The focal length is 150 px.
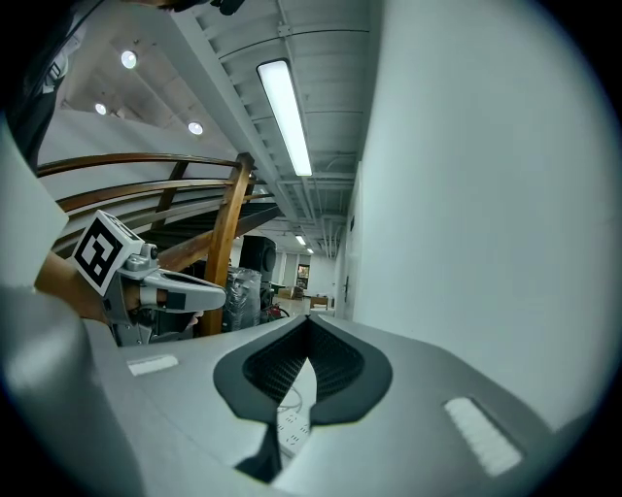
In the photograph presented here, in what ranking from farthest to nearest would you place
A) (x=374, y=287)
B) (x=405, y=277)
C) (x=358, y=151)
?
(x=358, y=151) > (x=374, y=287) > (x=405, y=277)

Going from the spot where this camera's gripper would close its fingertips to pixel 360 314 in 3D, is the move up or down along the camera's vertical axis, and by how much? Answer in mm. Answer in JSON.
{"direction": "down", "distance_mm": 392}

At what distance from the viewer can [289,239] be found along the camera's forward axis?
11.771ft

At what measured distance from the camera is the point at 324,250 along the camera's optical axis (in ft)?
11.97

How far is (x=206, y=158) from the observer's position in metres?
0.92

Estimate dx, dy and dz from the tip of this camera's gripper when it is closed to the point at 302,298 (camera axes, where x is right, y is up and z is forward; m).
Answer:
(-0.172, -1.446, 3.766)

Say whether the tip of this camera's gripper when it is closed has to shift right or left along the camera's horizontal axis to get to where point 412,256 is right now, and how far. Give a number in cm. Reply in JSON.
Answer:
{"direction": "right", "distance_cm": 27.6}

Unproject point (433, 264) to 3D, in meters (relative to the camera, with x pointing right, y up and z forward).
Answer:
(0.253, -0.042, 0.243)

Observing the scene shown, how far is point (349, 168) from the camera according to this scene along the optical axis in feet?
5.79

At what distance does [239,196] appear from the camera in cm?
136.8

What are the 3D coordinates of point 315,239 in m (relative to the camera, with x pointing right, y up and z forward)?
(0.144, 0.112, 3.439)

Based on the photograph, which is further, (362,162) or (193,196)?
(193,196)

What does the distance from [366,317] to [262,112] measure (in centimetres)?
187.1

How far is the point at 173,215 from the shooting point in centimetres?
75.6

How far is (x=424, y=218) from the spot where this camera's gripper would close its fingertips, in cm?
34.7

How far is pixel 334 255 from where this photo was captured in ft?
12.22

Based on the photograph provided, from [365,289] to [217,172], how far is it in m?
2.65

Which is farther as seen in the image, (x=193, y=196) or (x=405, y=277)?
(x=193, y=196)

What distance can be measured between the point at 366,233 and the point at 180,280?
0.92 m

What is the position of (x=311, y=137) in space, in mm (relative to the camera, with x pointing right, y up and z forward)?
(24, 1158, 1382)

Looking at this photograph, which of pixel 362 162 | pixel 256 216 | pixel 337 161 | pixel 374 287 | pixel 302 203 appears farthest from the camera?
pixel 302 203

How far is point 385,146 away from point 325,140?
1.12 meters

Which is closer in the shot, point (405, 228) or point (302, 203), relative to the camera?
point (405, 228)

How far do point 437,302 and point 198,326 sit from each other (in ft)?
5.59

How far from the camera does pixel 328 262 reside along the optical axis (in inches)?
152.47

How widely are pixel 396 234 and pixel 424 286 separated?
0.23 metres

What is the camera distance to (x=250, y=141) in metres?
1.25
